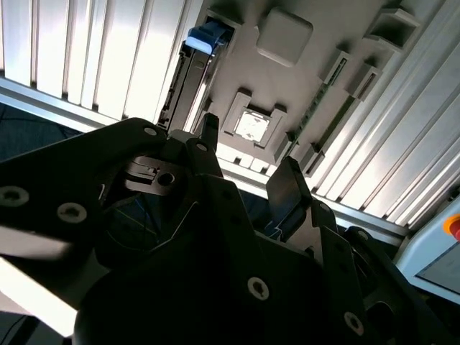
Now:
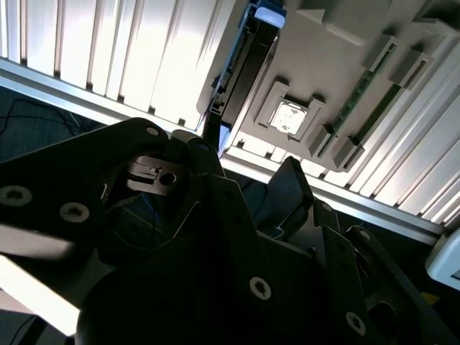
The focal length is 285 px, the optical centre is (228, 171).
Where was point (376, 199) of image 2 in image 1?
[342, 202]
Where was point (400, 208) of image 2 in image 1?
[365, 211]
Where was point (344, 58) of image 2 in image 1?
[302, 70]
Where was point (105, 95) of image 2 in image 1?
[80, 104]
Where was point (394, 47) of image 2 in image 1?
[345, 61]
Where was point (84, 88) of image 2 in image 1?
[60, 98]
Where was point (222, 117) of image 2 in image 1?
[168, 131]
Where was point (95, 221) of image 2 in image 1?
on the gripper
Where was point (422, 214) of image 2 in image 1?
[387, 217]
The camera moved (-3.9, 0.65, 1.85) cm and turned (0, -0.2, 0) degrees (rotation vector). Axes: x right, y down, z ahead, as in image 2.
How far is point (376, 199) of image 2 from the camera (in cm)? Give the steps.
Match in image 1: (342, 202)
Lens distortion: small
Corrected for the turn = (342, 202) rotated by (0, 0.2, 0) degrees = (343, 202)
Shift in x = 343 - 376 = -33 px
Pixels from centre = 343 - 228 = 115 px
Depth = (focal length × move right - pixels from centre × move ahead) / shift = (285 × (-3.9) - 115 × 1.85) / (-33) = (-1111.5 - 212.75) / (-33) = -1324.25 / (-33) = 40.1 cm
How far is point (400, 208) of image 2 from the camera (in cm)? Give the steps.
Match in image 1: (365, 211)
Lens distortion: small
Corrected for the turn = (365, 211) rotated by (0, 0.2, 0) degrees = (366, 211)
Shift in x = 366 - 400 = -34 px
Pixels from centre = 366 - 228 = 138 px
Depth = (focal length × move right - pixels from centre × move ahead) / shift = (285 × (-3.9) - 138 × 1.85) / (-34) = (-1111.5 - 255.3) / (-34) = -1366.8 / (-34) = 40.2 cm
